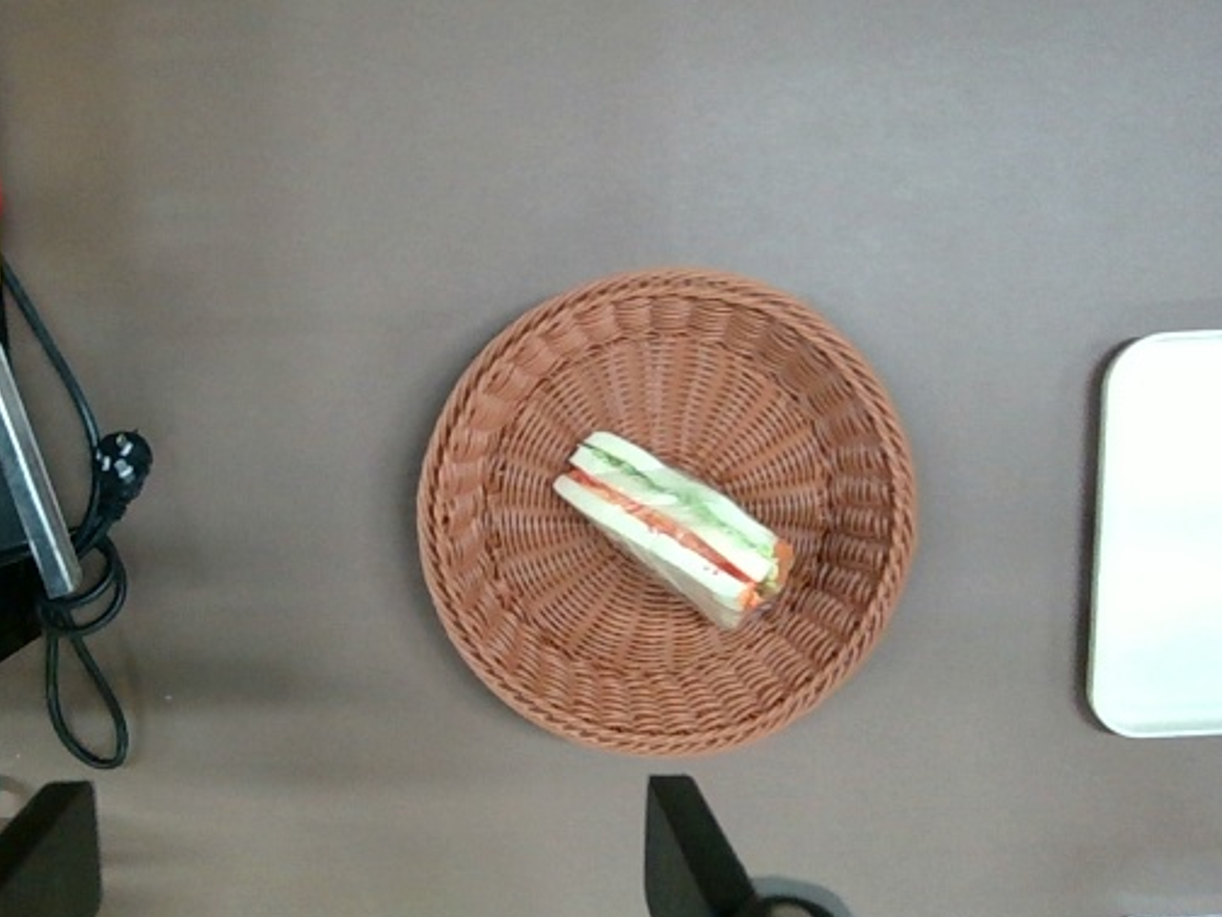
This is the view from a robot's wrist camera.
Prompt: In terms of width, is the reddish-brown basket at (704, 367) larger than 60 centimetres?
Response: no

Prompt: Using the sandwich as the anchor, which vertical direction in the image is the reddish-brown basket at (704, 367)? Answer up or down.
Response: up

